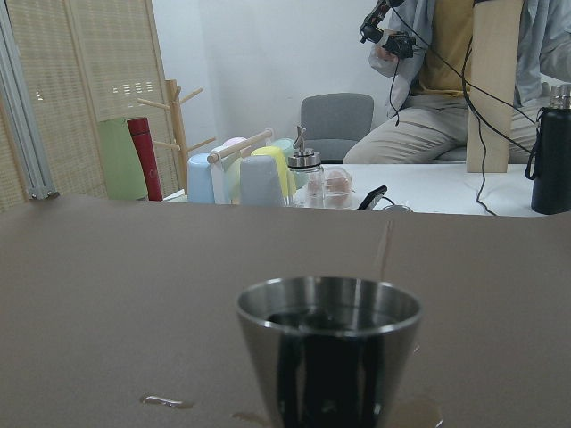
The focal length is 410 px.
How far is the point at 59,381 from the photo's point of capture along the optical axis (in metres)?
0.289

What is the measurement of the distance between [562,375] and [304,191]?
1.407 ft

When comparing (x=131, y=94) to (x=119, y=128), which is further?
(x=131, y=94)

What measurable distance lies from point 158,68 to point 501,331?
1.805 meters

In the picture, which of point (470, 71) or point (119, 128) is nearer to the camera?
point (119, 128)

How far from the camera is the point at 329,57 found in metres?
2.310

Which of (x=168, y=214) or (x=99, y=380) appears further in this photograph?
(x=168, y=214)

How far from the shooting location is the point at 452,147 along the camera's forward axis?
1389 millimetres

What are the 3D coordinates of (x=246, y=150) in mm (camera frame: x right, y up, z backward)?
(-71, 119, -744)

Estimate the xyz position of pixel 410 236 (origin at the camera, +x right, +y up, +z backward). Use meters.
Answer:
(0.141, -0.023, -0.468)

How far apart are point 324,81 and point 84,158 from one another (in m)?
1.412

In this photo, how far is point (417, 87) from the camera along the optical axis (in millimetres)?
1480

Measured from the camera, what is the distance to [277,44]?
236.0 cm

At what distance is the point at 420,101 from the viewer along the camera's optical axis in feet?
4.727

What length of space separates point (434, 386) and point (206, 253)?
28.9cm

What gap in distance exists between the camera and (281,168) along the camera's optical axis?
0.704 meters

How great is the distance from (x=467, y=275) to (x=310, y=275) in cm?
14.4

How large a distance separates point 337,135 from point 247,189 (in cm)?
173.4

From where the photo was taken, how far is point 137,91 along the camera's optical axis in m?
1.693

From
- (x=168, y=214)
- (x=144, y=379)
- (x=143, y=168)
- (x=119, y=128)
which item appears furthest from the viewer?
(x=143, y=168)

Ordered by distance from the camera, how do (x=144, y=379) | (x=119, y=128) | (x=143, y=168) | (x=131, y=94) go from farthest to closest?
(x=131, y=94) → (x=143, y=168) → (x=119, y=128) → (x=144, y=379)

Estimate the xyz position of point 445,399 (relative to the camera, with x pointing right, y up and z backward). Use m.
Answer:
(0.095, -0.109, -0.246)

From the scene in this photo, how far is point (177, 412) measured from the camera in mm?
254
